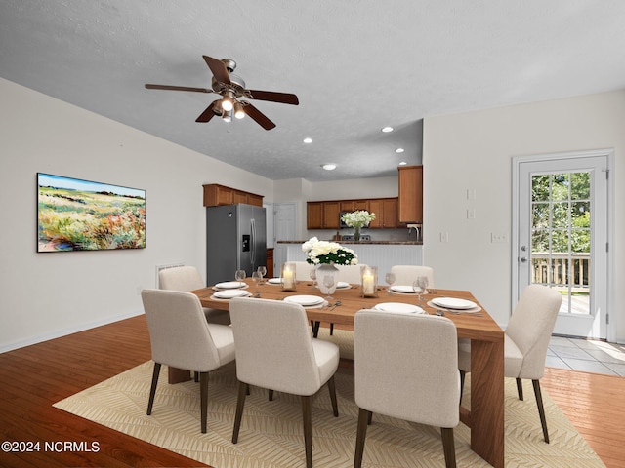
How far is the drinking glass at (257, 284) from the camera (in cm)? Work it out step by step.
Endpoints: (257, 269), (258, 297)
Actual size ~ 22.5 cm
Size in the image = sqrt((258 - 257)**2 + (297 - 269)**2) = 28 px
Focal length ~ 300 px
Depth = focal length * actual size / size in the image = 300 * 22.5 / 28 = 241.1 cm
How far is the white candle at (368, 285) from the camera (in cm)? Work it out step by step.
Endpoints: (368, 273), (369, 297)
Actual size ~ 15.5 cm
Size in the image = sqrt((369 - 368)**2 + (297 - 273)**2) = 24 px
Depth = focal length * actual size / size in the image = 300 * 15.5 / 24 = 193.8 cm
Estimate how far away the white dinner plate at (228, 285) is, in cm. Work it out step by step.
Endpoints: (212, 287), (247, 285)
Actual size ~ 27.6 cm
Size in the image = sqrt((247 - 212)**2 + (287 - 285)**2) = 35 px
Depth = focal length * actual size / size in the image = 300 * 27.6 / 35 = 236.6 cm
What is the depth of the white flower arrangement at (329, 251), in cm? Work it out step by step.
Endpoints: (302, 250), (354, 251)
Actual size ~ 35.6 cm
Size in the image = sqrt((354 - 302)**2 + (251 - 250)**2) = 52 px
Depth = focal length * actual size / size in the image = 300 * 35.6 / 52 = 205.4 cm
